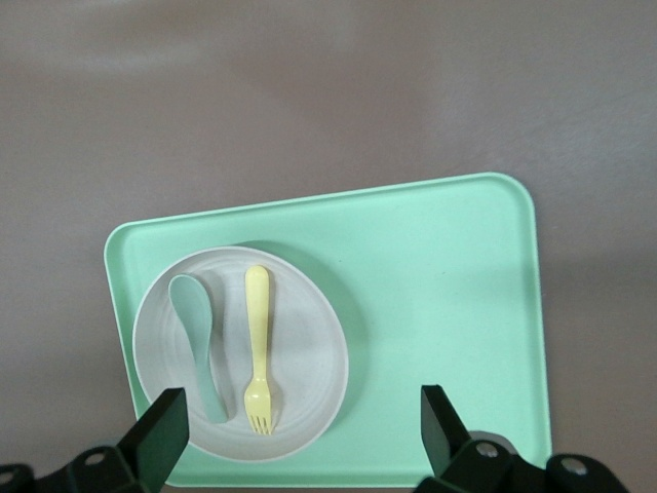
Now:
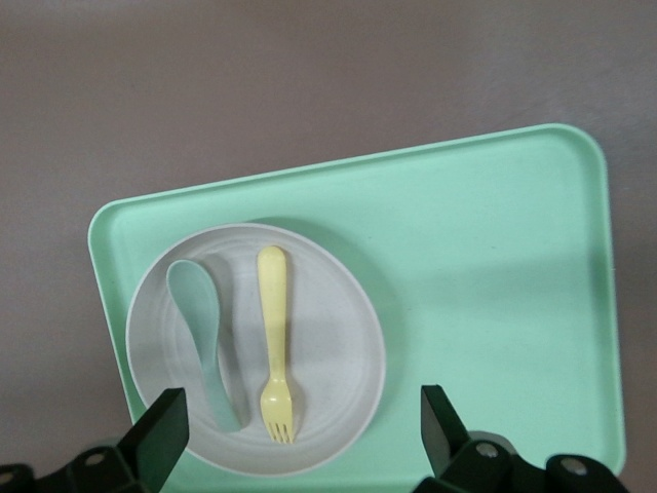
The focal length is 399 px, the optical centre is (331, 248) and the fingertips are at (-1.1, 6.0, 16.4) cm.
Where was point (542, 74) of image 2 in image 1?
[484, 130]
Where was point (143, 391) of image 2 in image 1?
[145, 383]
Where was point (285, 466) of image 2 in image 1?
[264, 454]
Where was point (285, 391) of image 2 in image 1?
[265, 389]
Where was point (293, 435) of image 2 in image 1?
[271, 428]
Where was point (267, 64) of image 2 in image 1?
[258, 113]
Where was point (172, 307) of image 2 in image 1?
[173, 314]
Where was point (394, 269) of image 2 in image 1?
[360, 288]
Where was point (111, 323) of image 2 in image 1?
[120, 325]
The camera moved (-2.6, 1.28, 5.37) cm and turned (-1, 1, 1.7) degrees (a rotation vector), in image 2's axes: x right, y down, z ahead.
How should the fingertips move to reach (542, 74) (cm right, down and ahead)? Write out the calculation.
Same point in image 1: (484, 130)
Lens distortion: small
Corrected for the turn = (484, 130) rotated by (1, -1, -1.7) degrees = (473, 119)
Shift in x = 473 - 542 = -69 px
Pixels from centre = 473 - 331 = 142 px
Depth = (focal length * move right - pixels from centre * move ahead) / shift = (399 * (-2.6) - 142 * 5.37) / (-69) = (-1037.4 - 762.54) / (-69) = -1799.94 / (-69) = 26.1 cm
Right of the camera ≈ 14.0 cm
Down from the camera ≈ -11.5 cm
Offset = (right, down, depth) - fingertips = (14.0, -11.5, 26.1) - (-1.1, 6.0, 16.4) = (15.1, -17.5, 9.7) cm
Is that point where the fingertips would close? no
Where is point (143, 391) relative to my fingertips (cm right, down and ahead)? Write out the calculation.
Same point in image 1: (145, 383)
Lens distortion: small
Corrected for the turn = (145, 383) rotated by (1, -1, -1.7) degrees = (142, 382)
Shift in y = 382 - 391 = -9 px, too small to triangulate
Depth ≈ 31.0 cm
Right of the camera ≈ -14.8 cm
Down from the camera ≈ 11.3 cm
Offset = (right, down, depth) - fingertips = (-14.8, 11.3, 31.0) - (-1.1, 6.0, 16.4) = (-13.7, 5.3, 14.6) cm
Is that point where the fingertips would close? no
